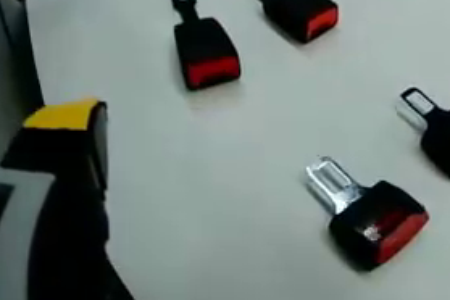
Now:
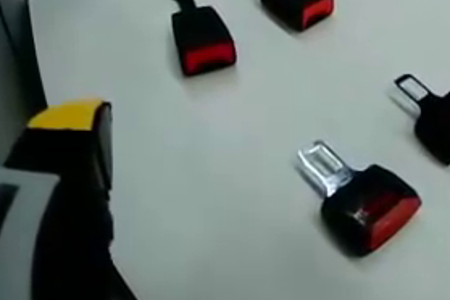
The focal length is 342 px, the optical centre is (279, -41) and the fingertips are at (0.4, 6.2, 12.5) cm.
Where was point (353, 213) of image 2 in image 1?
[362, 230]
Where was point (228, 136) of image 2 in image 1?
[233, 151]
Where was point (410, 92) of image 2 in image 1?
[416, 106]
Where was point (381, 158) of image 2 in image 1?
[389, 174]
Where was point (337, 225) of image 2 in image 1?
[346, 240]
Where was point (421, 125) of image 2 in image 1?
[428, 139]
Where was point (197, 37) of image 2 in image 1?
[201, 50]
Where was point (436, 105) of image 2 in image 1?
[442, 119]
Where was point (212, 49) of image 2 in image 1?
[216, 62]
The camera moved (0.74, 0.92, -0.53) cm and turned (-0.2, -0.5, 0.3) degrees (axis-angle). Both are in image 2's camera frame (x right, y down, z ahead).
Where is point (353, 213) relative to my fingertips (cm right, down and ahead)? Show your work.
Same point in image 1: (362, 230)
Lens distortion: too large to triangulate
Estimated depth ≈ 15.0 cm
Right of the camera ≈ 4.2 cm
Down from the camera ≈ 14.4 cm
From the fingertips = (right, down, depth) − fingertips = (4.2, 14.4, 15.0) − (0.4, 6.2, 12.5) = (3.8, 8.2, 2.5) cm
Would the fingertips close on that exact spot? no
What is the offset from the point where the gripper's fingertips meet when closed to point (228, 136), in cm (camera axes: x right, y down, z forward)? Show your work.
Same point in image 1: (233, 151)
Lens distortion: too large to triangulate
Estimated depth ≈ 22.7 cm
Right of the camera ≈ -3.8 cm
Down from the camera ≈ 13.1 cm
From the fingertips = (right, down, depth) − fingertips = (-3.8, 13.1, 22.7) − (0.4, 6.2, 12.5) = (-4.2, 6.9, 10.2) cm
Would the fingertips close on that exact spot? no
